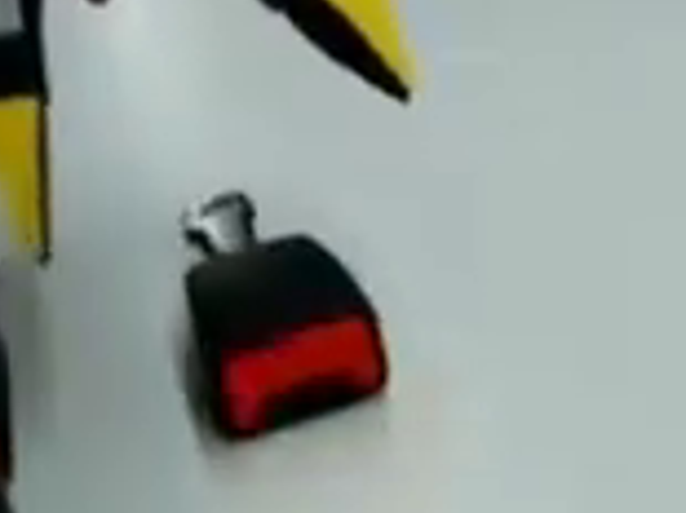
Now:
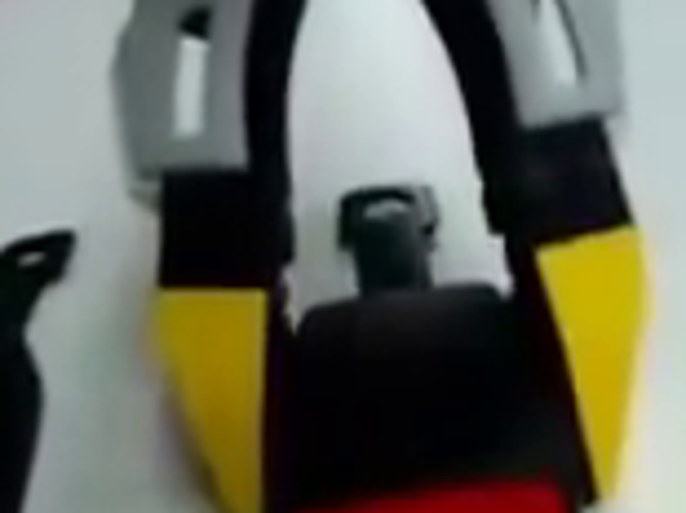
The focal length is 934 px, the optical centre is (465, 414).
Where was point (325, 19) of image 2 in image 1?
[139, 77]
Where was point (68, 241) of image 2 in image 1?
out of view
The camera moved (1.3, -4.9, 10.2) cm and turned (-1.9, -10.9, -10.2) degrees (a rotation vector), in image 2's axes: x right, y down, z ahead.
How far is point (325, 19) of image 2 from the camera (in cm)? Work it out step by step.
In image 1: (139, 77)
Lens distortion: too large to triangulate
Estimated depth ≈ 44.1 cm
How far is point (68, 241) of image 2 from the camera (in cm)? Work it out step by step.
In image 1: out of view, so can't triangulate
Estimated depth ≈ 27.1 cm
